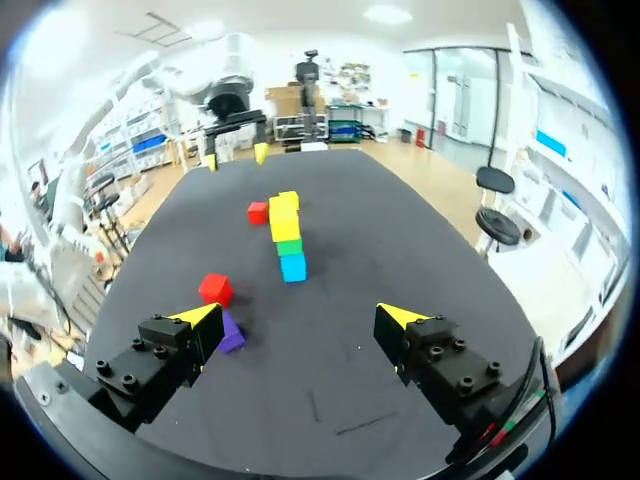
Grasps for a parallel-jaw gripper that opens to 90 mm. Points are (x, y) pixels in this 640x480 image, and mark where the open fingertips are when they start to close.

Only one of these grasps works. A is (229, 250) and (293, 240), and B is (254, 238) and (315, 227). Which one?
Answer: B

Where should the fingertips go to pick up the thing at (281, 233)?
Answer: [[264, 231], [305, 224]]

